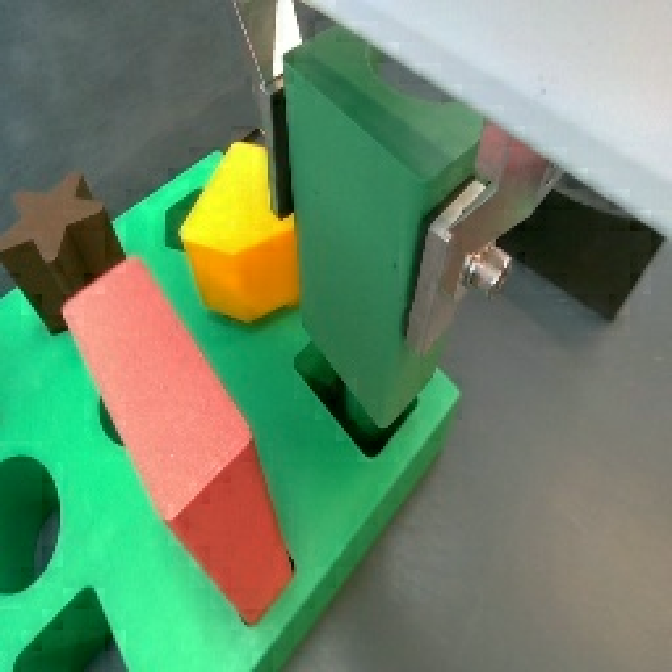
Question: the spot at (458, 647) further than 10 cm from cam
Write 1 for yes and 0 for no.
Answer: 1

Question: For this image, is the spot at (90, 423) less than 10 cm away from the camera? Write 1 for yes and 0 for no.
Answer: 0

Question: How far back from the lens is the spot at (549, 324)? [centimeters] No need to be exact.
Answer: approx. 29 cm

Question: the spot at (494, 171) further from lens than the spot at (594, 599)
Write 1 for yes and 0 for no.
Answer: 0

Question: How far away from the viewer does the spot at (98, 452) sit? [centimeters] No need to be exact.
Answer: approx. 21 cm

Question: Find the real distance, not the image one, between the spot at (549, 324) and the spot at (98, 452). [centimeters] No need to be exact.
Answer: approx. 29 cm

